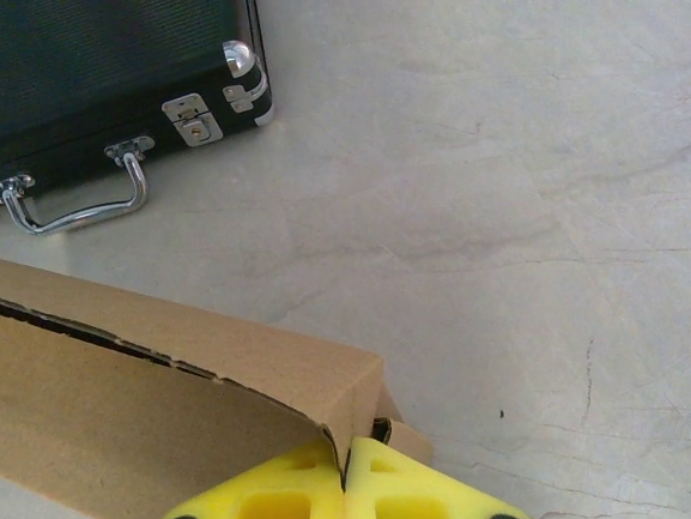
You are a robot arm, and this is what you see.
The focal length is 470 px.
The width across the chrome latch at (193, 120) works out to 25 mm.
The segment joining the black case at (66, 80) and the chrome latch at (193, 120) has a length of 88 mm.
